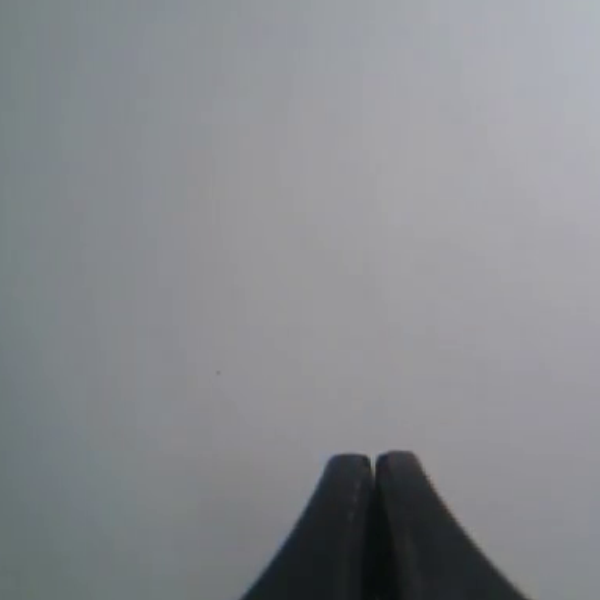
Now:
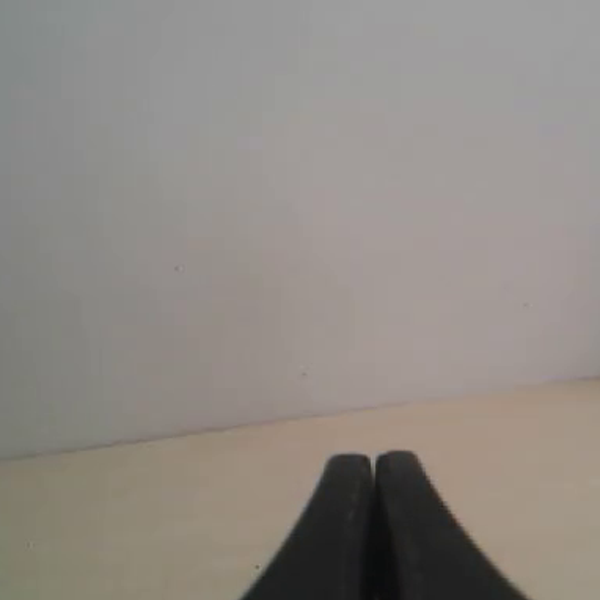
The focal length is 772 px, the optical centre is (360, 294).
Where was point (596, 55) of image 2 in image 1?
[544, 569]
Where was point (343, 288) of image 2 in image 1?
out of view
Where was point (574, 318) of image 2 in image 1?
out of view
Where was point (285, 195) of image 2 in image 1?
out of view
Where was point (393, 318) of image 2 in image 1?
out of view
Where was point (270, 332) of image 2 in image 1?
out of view
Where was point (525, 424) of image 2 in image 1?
out of view
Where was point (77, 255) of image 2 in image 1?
out of view
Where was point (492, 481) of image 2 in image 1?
out of view
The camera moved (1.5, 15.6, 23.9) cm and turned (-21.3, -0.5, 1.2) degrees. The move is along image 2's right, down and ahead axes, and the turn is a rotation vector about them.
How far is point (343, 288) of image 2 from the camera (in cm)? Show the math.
Same point in image 1: out of view, so can't triangulate
Depth by eye ≈ 67.0 cm
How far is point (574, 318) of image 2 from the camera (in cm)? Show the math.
Same point in image 1: out of view, so can't triangulate
Depth by eye ≈ 67.7 cm
